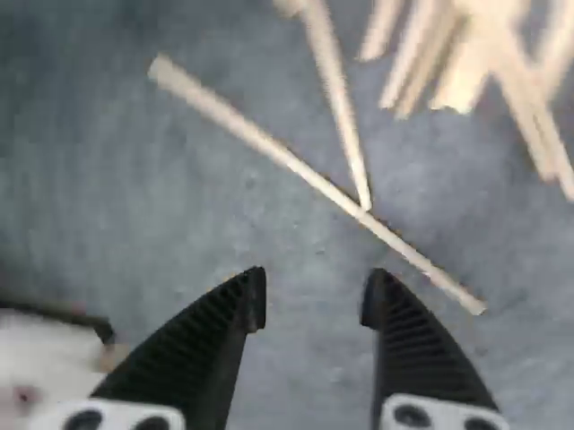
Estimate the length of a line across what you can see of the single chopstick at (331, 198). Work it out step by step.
Real size ≈ 19.8 cm
Endpoints: (152, 63), (482, 312)
Apparent size = √((482 - 152)² + (312 - 63)²) = 413 px
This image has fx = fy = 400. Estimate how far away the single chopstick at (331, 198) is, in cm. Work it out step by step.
Distance from the camera = focal length × real size / apparent size = 400 × 19.8 / 413 = 19.2 cm
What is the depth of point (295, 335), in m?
0.223
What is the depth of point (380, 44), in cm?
15.5
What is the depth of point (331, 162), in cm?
17.9
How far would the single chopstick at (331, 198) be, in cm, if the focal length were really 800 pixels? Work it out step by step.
Distance from the camera = focal length × real size / apparent size = 800 × 19.8 / 413 = 38.4 cm
